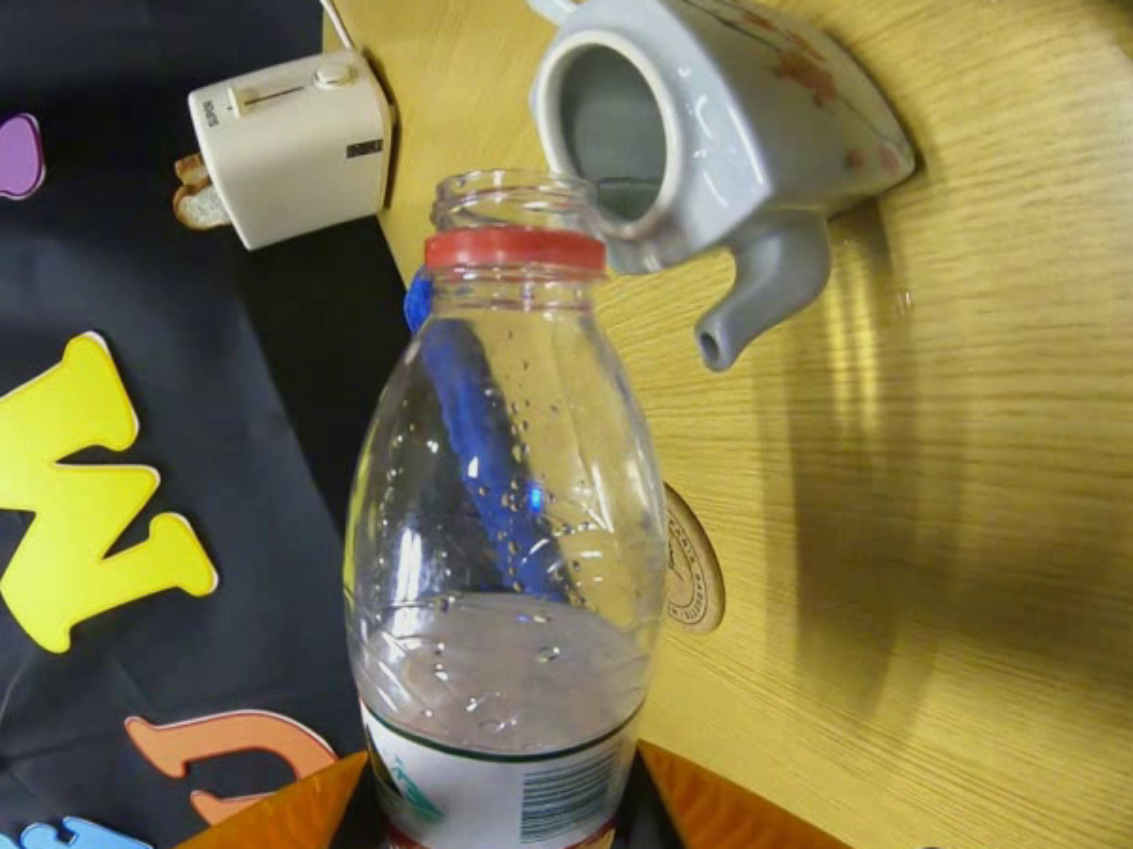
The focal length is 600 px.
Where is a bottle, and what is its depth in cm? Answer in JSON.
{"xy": [505, 540], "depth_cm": 8.8}
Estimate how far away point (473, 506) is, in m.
0.088
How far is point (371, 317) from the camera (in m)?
0.619
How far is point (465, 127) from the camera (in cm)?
28.2
